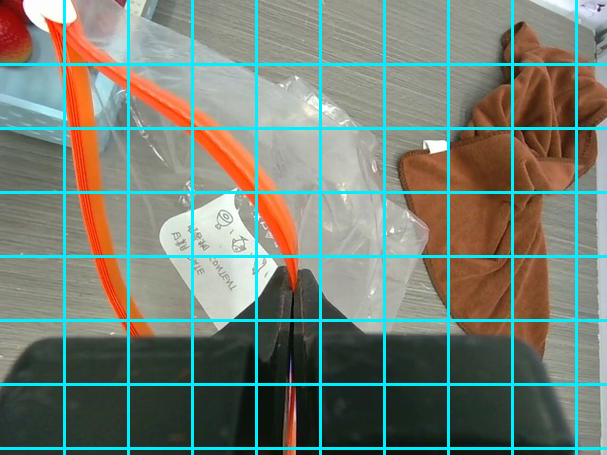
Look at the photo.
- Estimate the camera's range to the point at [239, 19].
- 36.5 centimetres
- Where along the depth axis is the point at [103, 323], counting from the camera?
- 28.5 centimetres
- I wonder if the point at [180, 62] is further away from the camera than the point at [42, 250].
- yes
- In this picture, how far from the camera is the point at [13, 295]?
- 27.1 centimetres
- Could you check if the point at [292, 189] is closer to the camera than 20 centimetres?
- no
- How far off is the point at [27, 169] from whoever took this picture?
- 28.8 centimetres
